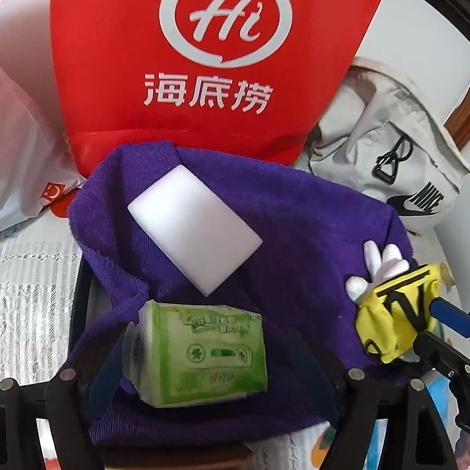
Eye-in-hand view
Query: Which has the larger distance to the camera, the purple towel or the red bag?
A: the purple towel B: the red bag
Result: A
Query: How much jaw opening does the white sponge require?
A: 4.5 inches B: 3.0 inches C: 1.3 inches D: 2.0 inches
Result: D
Query: If you measured from the camera, would the green tissue pack or the white sponge be closer?
A: the green tissue pack B: the white sponge
Result: A
